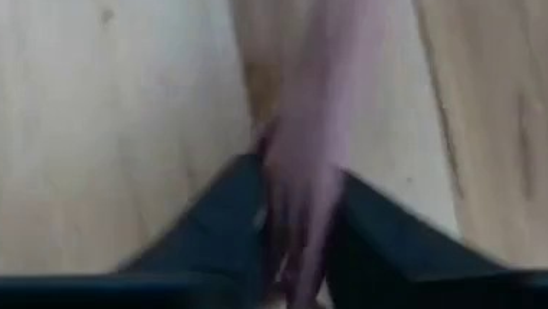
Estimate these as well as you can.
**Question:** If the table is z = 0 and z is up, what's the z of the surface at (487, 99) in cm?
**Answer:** approximately 0.0 cm

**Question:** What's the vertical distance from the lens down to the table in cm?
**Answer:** approximately 9.3 cm

